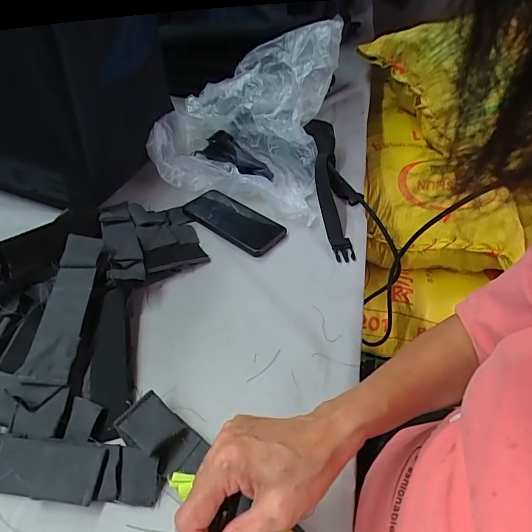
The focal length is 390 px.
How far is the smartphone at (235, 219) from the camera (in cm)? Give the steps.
Edges: (194, 199), (274, 247)
Actual size across the view ≈ 14.9 cm
Apparent size = √((274 − 194)² + (247 − 199)²) = 93 px
Depth = focal length × actual size ÷ apparent size = 390 × 14.9 ÷ 93 = 62.5 cm
